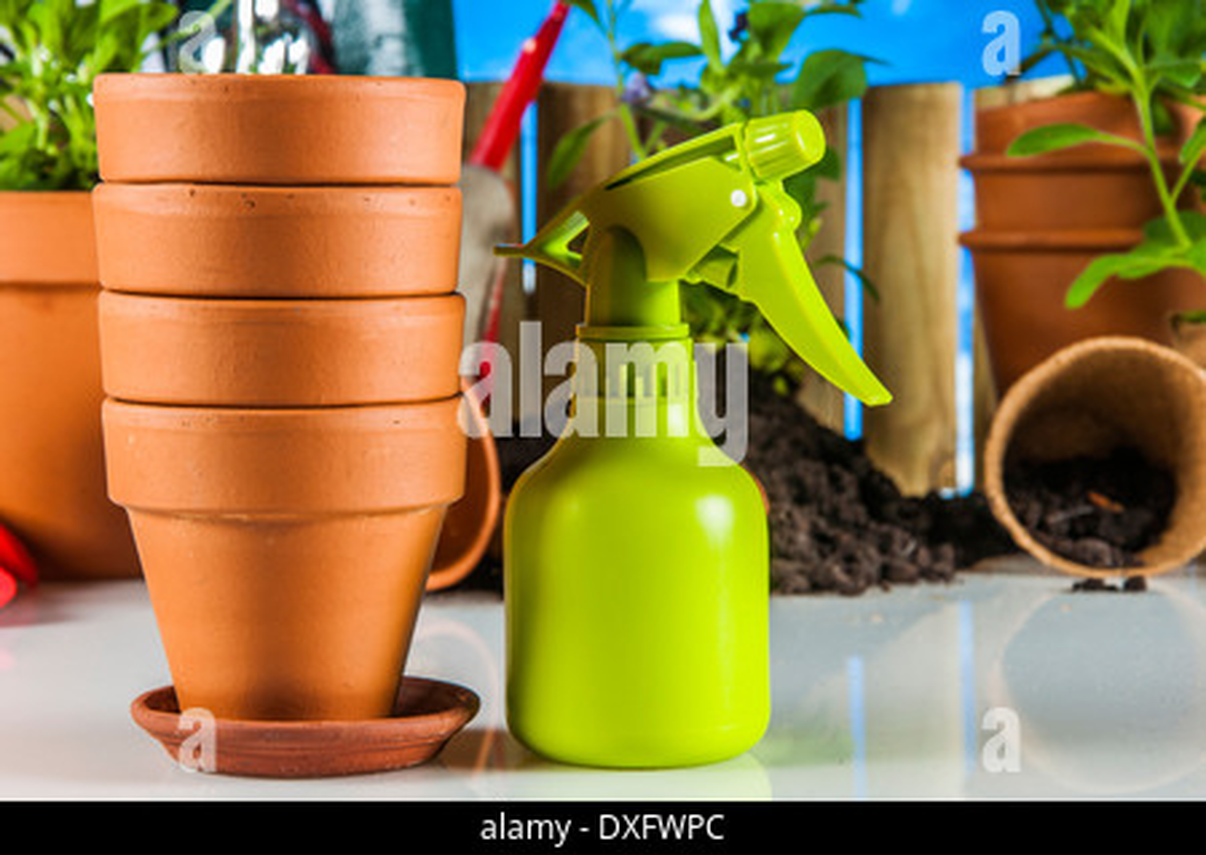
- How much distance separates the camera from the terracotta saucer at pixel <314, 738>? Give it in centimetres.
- about 79.8 centimetres
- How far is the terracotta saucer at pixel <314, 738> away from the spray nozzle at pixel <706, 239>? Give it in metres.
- about 0.178 metres
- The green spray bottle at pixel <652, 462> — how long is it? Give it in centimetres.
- about 18.2 centimetres
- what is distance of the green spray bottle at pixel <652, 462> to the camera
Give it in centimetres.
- about 80.4 centimetres
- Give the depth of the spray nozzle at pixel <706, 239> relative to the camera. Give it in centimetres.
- about 79.2 centimetres
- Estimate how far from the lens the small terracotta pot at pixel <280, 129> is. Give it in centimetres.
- about 77.1 centimetres
